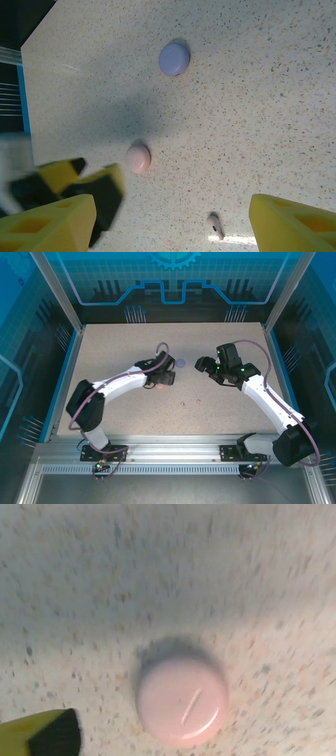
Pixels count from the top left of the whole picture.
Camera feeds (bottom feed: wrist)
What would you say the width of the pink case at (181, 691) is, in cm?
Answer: roughly 4.9 cm
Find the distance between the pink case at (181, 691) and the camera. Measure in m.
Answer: I'd say 0.183 m.
